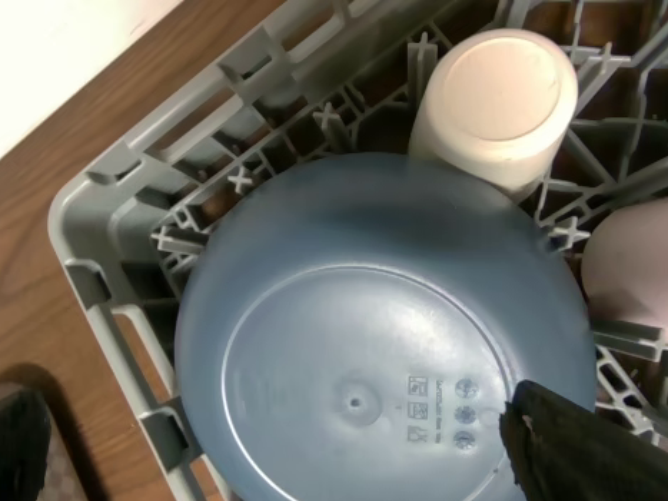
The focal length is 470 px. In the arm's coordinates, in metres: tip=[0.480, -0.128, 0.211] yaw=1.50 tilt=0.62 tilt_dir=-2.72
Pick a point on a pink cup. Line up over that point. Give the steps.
Pink cup: at (655, 262)
Going straight down, the gripper lands at: (344, 369)
Offset right in the picture ≈ 0.117 m
Offset up in the picture ≈ 0.042 m
Picture right, in the arm's axes = (cos(yaw), sin(yaw)) = (cos(1.50), sin(1.50)) = (0.071, 0.997)
Picture up, in the arm's axes = (-sin(yaw), cos(yaw)) = (-0.997, 0.071)
Move = offset right × picture right + offset up × picture up = 0.117 × (0.071, 0.997) + 0.042 × (-0.997, 0.071) = (-0.034, 0.120) m
Target = tip + move = (0.480, -0.128) + (-0.034, 0.120) = (0.446, -0.008) m
Distance to move = √((-0.034)² + 0.120²) = 0.125 m
Lined up before the move (within 0.02 m)? 0.125 ≥ 0.02, so no
